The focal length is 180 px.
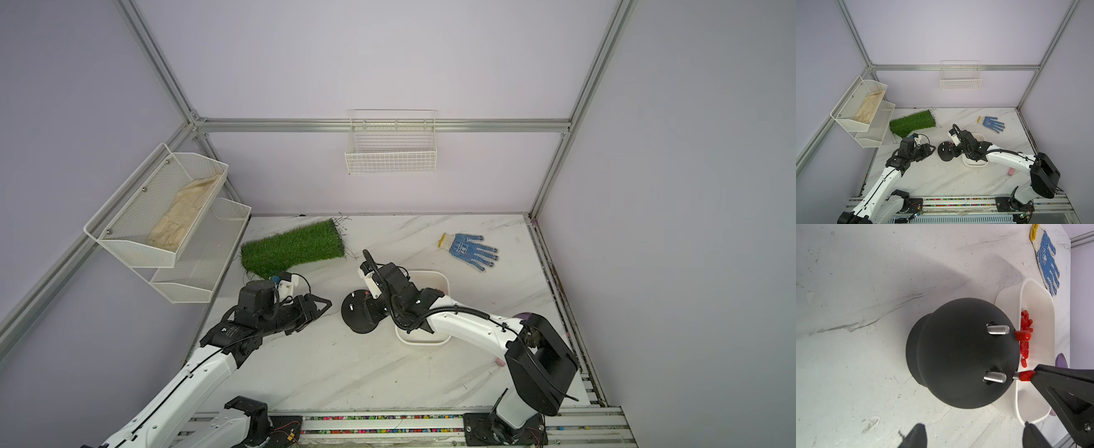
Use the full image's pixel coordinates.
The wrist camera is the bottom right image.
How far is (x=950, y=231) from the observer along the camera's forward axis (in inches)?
11.13

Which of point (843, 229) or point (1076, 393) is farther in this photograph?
point (843, 229)

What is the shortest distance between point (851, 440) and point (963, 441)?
16.3cm

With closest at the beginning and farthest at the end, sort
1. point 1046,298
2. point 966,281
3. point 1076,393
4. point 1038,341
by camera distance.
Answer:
1. point 1076,393
2. point 966,281
3. point 1046,298
4. point 1038,341

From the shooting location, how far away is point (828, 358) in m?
0.193

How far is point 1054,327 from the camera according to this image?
0.378 m

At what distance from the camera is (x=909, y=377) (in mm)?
240

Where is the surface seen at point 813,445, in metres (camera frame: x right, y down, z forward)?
(-0.112, 0.089, 0.187)

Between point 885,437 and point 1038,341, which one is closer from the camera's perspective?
point 885,437

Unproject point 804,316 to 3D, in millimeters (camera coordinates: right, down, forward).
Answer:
(-118, -16, 183)

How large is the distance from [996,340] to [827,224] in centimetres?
18.9

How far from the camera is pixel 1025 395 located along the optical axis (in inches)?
15.54

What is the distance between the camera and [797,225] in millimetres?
181

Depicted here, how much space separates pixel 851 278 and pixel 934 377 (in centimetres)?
12.7

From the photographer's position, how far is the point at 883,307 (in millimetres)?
222

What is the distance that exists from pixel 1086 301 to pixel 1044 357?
1.545 feet

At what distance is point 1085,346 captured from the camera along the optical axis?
2.120 feet

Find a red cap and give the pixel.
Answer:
(1026, 375)
